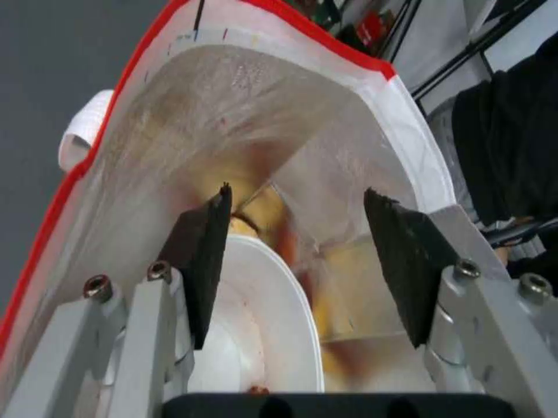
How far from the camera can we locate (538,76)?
640 millimetres

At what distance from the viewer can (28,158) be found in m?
0.311

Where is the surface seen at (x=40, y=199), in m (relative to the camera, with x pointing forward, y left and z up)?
(0.310, 0.264, 0.008)

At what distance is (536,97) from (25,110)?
931 mm

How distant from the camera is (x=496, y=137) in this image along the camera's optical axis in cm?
68.6

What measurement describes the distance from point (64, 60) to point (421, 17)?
283.9 cm

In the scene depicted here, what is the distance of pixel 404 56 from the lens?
8.694ft

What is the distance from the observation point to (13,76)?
32.2 centimetres

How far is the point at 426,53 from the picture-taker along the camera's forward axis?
2541mm

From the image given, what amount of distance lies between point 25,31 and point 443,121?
889 millimetres

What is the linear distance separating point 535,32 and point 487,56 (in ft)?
0.884

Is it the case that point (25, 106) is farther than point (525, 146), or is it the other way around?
point (525, 146)

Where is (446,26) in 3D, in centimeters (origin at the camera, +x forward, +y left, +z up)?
(238.7, -143.1, 117.1)

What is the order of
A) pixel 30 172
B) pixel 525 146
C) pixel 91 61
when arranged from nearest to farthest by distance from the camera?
pixel 30 172
pixel 91 61
pixel 525 146

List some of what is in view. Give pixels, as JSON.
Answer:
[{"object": "foil-lined bag", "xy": [191, 133]}, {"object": "large white bowl", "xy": [261, 331]}]

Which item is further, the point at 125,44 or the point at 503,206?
the point at 503,206

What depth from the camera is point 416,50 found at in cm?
258.0

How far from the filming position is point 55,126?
1.096 ft
